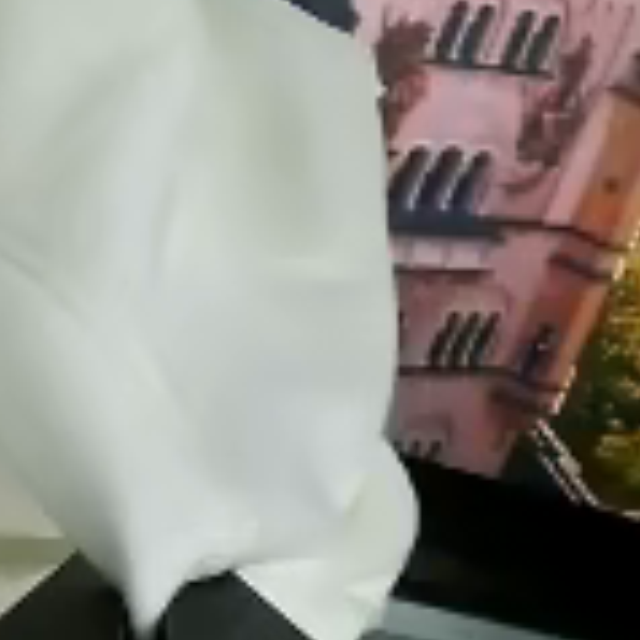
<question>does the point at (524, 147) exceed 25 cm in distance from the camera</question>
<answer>yes</answer>
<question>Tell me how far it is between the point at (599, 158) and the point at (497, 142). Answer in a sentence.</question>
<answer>The point at (599, 158) and the point at (497, 142) are 4.2 cm apart.</answer>
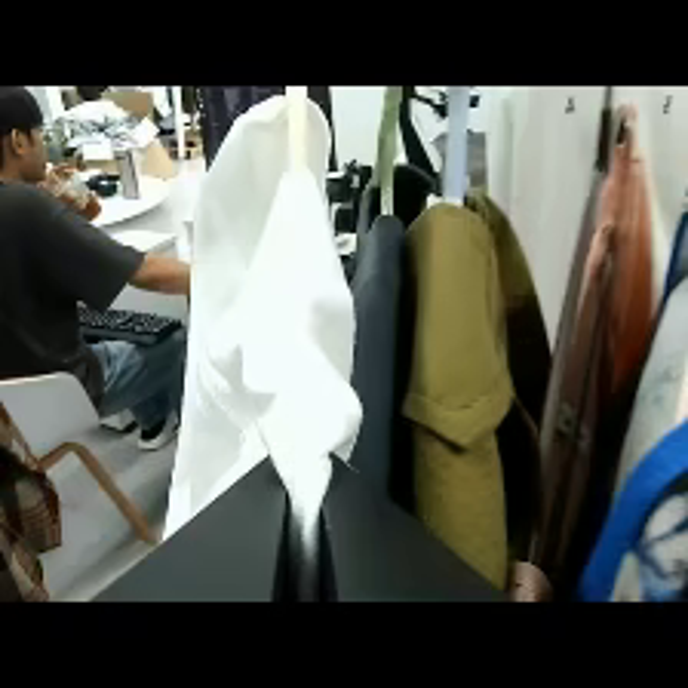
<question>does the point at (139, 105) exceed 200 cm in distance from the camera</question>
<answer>yes</answer>
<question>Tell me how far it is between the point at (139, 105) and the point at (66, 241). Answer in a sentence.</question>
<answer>The point at (139, 105) and the point at (66, 241) are 271.9 cm apart.</answer>
